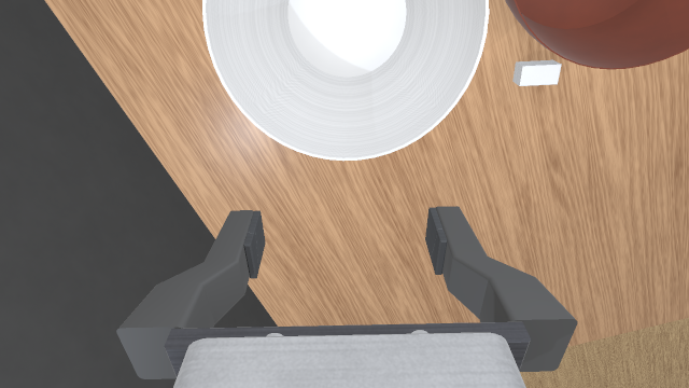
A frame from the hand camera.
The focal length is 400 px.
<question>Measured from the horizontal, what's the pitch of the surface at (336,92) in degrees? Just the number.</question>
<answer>62</answer>
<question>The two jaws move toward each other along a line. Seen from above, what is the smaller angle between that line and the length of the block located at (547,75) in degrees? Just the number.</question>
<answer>2</answer>
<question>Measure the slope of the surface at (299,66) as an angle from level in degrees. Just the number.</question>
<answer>61</answer>
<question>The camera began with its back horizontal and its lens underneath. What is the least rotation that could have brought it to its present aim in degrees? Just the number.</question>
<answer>30</answer>
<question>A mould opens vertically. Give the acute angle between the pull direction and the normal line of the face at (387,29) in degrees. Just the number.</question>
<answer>0</answer>
